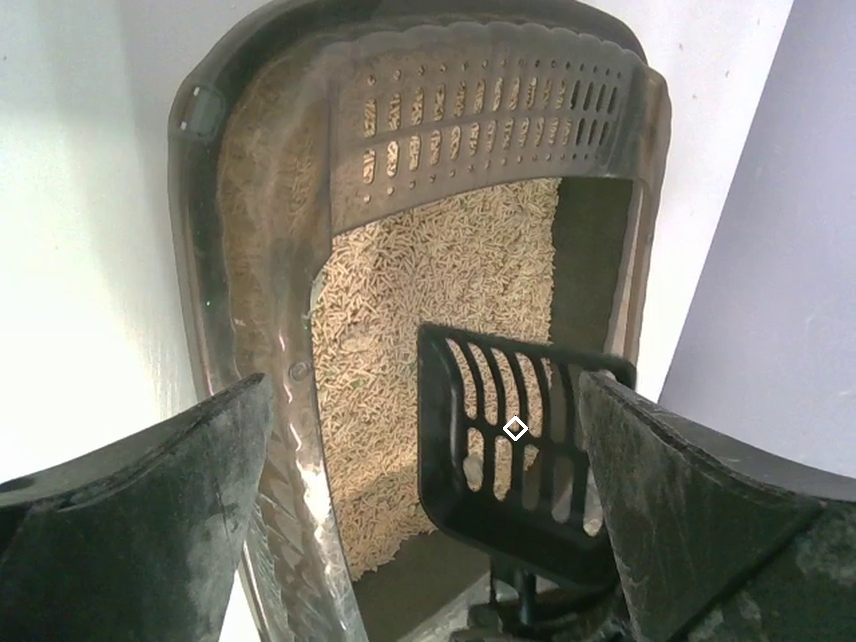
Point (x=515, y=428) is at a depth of 0.235 meters.
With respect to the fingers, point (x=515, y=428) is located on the right.
